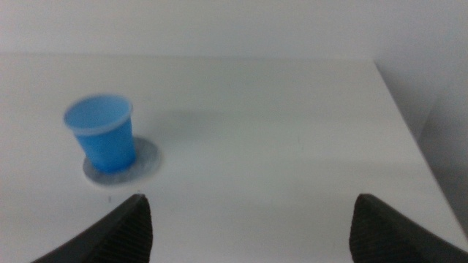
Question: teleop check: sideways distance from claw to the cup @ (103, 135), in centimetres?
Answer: 13.8 cm to the left.

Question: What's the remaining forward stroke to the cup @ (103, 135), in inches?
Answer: Around 8.3 in.

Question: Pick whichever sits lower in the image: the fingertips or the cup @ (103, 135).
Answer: The fingertips.

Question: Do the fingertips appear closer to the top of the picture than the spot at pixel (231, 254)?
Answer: Yes.

